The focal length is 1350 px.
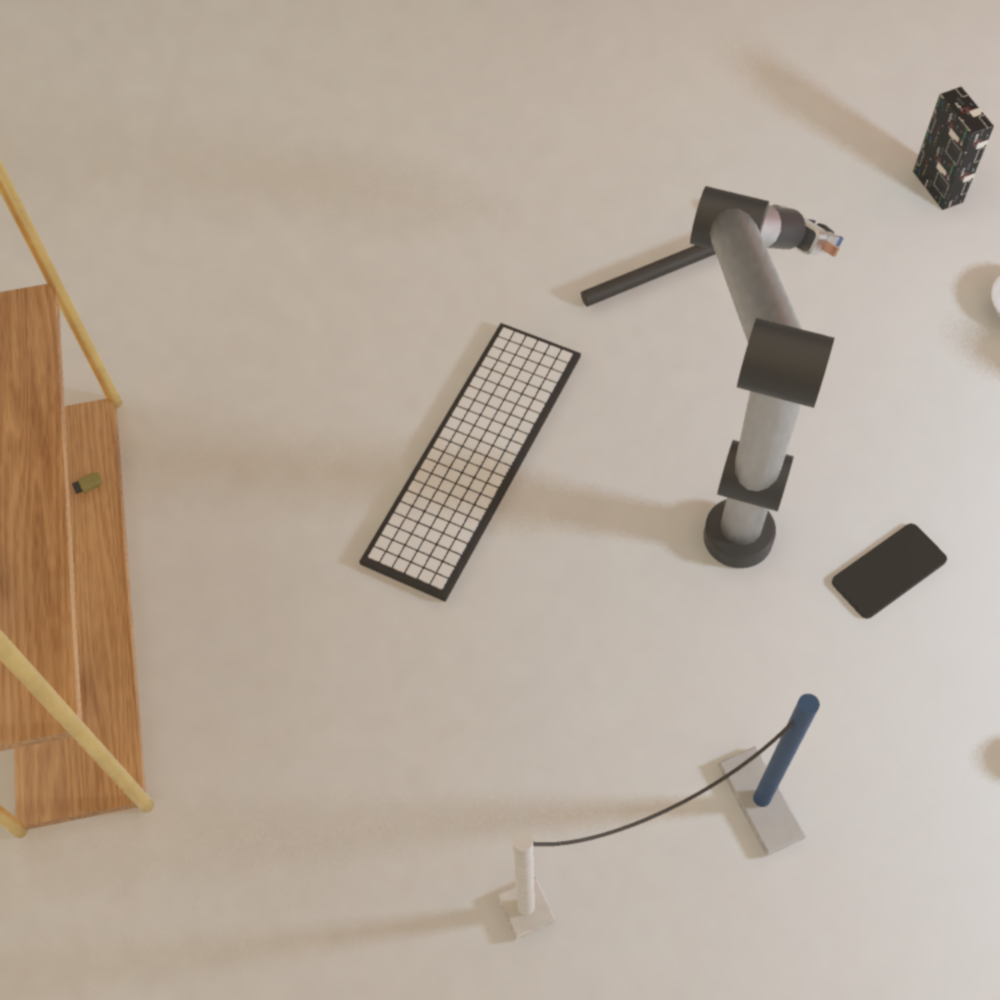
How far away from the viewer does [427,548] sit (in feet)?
5.941

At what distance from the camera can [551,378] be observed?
1937 millimetres

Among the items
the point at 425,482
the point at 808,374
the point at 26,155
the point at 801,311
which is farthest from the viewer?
the point at 26,155

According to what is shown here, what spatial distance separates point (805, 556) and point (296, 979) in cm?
84.1

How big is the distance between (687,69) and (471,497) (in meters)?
0.889

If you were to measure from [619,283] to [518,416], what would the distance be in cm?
27.2

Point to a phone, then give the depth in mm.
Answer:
(889, 570), 1786 mm

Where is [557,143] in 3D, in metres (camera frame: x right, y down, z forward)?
(0.093, -0.575, 2.175)

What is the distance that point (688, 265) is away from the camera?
203.9 cm

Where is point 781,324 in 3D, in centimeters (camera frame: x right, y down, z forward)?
(27.2, -17.0, 130.5)

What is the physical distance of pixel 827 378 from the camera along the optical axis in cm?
194.4

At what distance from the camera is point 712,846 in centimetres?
162.6

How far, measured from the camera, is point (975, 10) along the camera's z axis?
2293 millimetres

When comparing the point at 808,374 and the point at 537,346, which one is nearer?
the point at 808,374

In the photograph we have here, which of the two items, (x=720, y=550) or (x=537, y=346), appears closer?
(x=720, y=550)

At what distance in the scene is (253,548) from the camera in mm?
1837

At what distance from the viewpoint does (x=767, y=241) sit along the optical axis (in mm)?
1646

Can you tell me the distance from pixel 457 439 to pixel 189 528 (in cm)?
39.0
